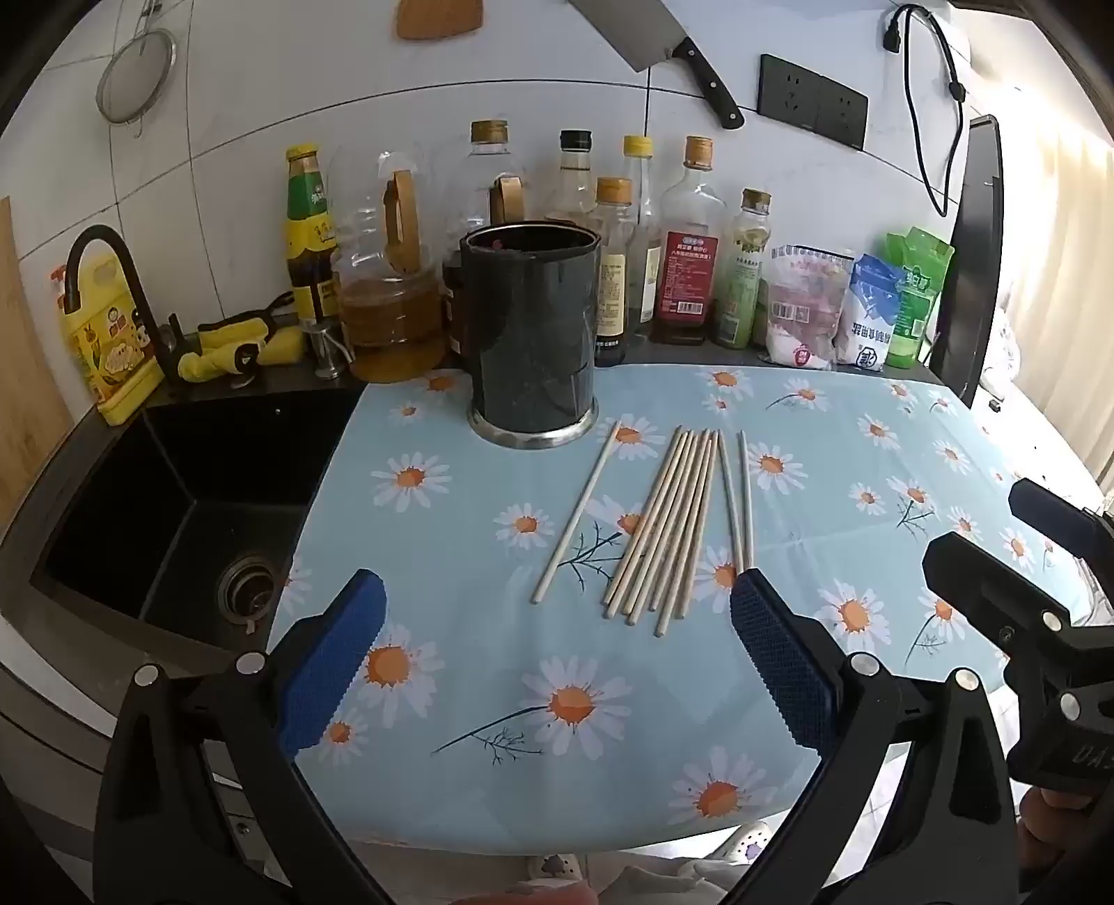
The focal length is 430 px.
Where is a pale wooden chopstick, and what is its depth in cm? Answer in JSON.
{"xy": [558, 551], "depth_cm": 27.6}
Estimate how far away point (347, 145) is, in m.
0.361
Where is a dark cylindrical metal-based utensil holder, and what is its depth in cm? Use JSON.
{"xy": [531, 278], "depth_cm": 26.5}
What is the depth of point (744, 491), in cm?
32.1
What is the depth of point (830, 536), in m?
0.285
